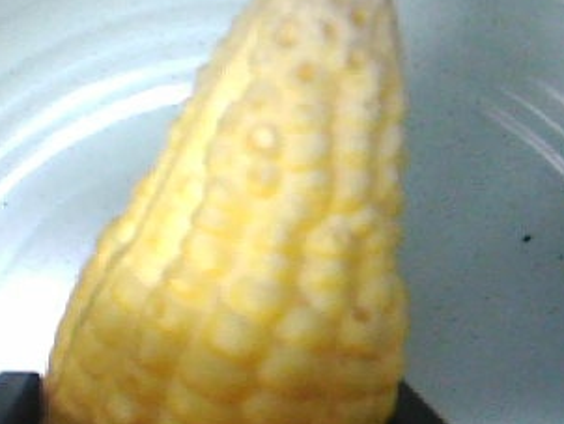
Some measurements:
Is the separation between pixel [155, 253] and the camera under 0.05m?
No.
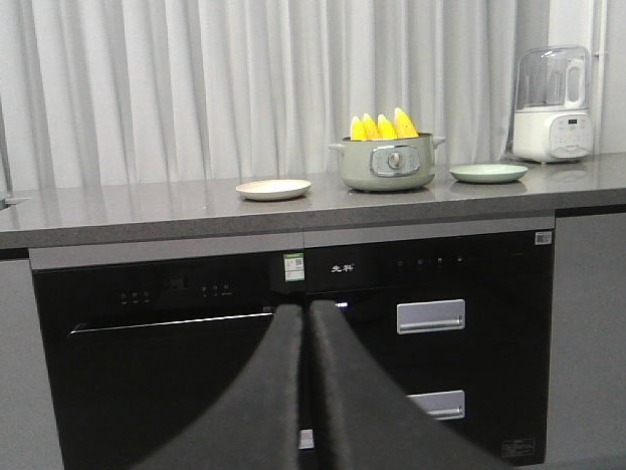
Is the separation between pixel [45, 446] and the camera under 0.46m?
No.
